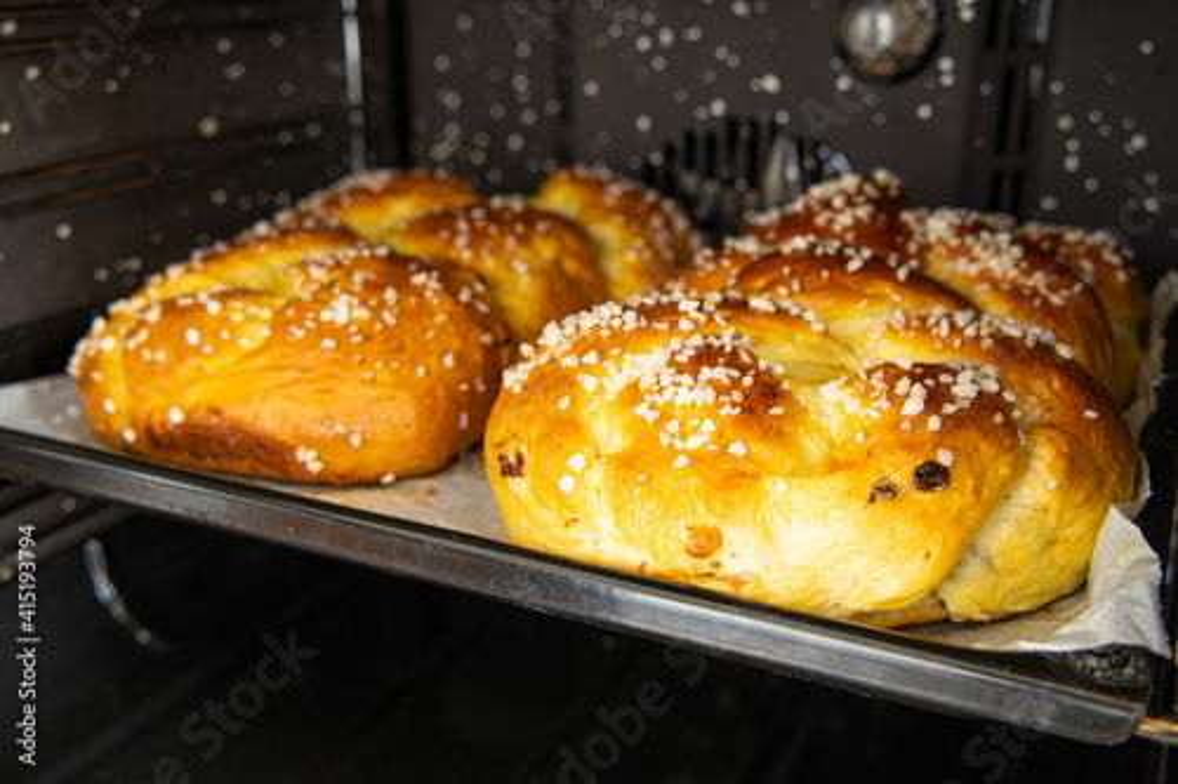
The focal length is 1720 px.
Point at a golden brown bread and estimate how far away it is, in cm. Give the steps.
Location: (816, 448)
Opposite edges: (491, 420), (1132, 472)
Size in the image = sqrt((1132 - 491)^2 + (472 - 420)^2) = 643 px
True size ≈ 17.0 cm
Depth = focal length * true size / size in the image = 1720 * 17.0 / 643 = 45.5 cm
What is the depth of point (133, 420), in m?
0.542
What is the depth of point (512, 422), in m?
0.487
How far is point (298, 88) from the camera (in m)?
0.668
